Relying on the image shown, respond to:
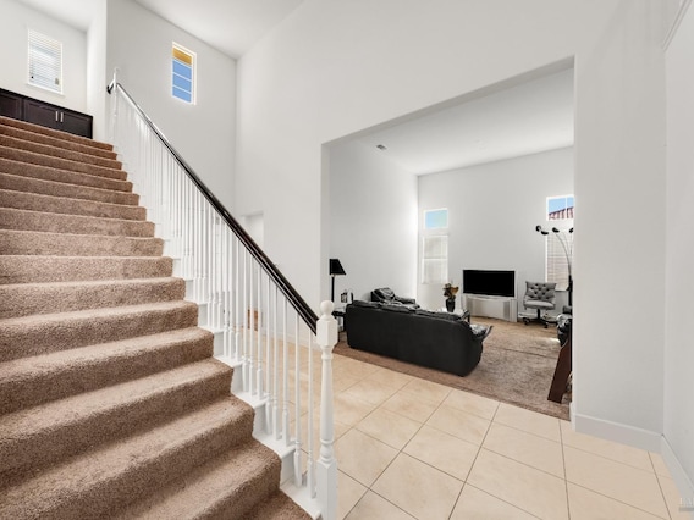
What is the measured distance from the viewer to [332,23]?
4.54 metres

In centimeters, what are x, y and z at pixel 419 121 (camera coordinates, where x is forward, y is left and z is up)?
(566, -133, 259)

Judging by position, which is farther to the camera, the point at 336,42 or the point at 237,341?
the point at 336,42

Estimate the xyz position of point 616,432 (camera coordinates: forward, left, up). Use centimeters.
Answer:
(256, -218, -141)

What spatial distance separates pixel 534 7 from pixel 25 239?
15.8ft

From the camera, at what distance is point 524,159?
758 cm

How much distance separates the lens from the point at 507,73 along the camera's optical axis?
10.0 feet

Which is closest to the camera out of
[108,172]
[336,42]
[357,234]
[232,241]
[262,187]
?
[232,241]

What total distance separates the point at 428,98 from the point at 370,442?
364 cm

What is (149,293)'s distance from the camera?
236cm

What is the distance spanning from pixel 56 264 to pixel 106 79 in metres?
4.25

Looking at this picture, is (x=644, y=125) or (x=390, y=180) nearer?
(x=644, y=125)

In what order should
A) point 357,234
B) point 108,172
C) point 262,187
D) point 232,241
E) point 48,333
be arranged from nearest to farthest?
1. point 48,333
2. point 232,241
3. point 108,172
4. point 262,187
5. point 357,234

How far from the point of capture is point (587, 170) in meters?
2.68

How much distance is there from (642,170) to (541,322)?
5441 millimetres

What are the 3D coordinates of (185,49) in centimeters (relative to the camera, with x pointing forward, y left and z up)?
(552, 311, 402)

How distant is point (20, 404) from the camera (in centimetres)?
141

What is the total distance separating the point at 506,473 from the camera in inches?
84.3

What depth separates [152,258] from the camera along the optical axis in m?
2.66

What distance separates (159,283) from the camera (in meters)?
2.40

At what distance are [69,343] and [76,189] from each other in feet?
6.49

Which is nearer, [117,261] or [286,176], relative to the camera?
[117,261]

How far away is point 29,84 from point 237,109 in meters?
3.61
